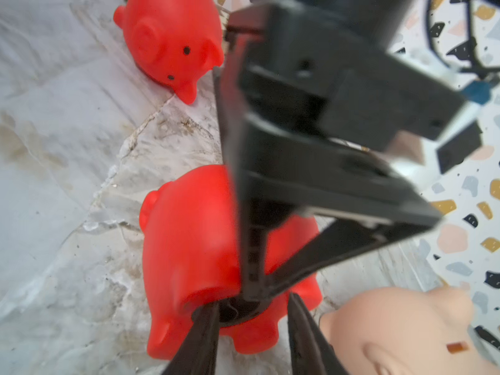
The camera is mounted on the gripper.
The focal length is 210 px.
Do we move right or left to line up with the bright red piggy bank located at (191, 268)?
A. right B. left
B

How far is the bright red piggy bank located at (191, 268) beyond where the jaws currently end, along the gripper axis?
1.1 cm.

